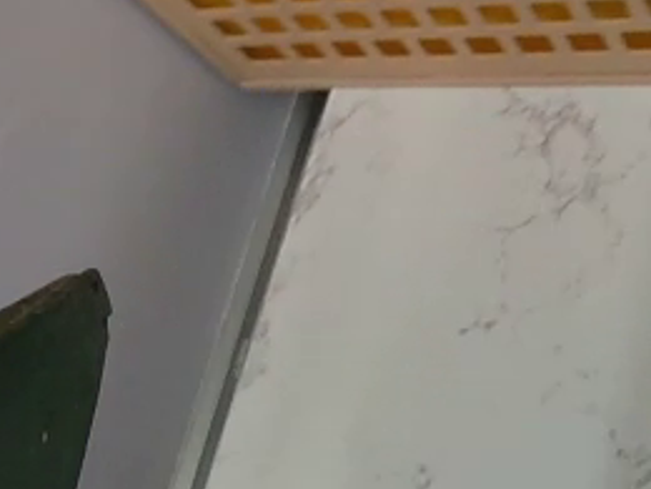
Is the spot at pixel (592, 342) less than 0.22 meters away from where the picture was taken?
No

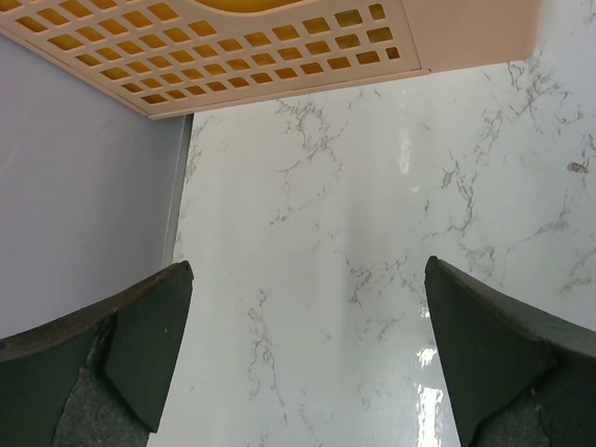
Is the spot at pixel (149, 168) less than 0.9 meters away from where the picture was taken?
Yes

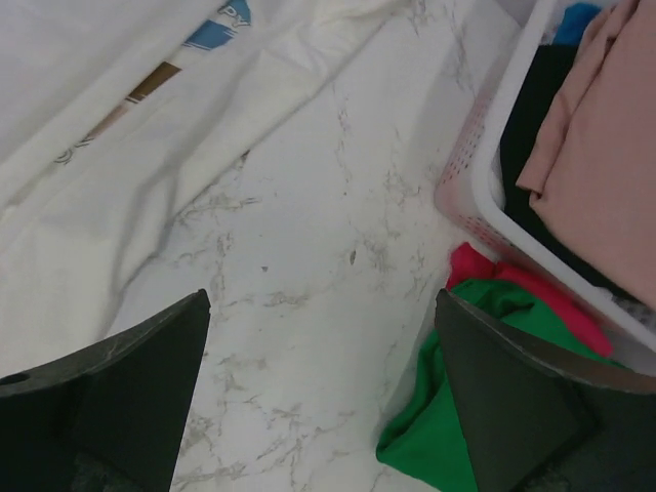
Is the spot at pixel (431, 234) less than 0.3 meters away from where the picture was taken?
No

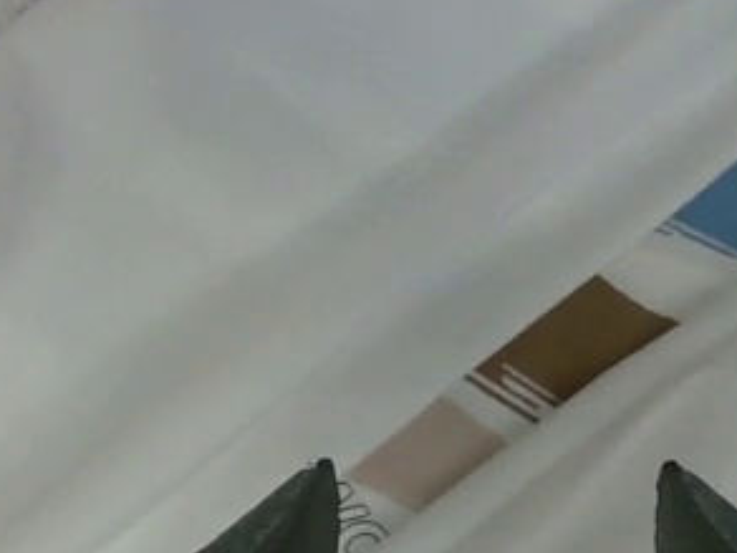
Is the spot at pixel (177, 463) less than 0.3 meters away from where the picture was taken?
Yes

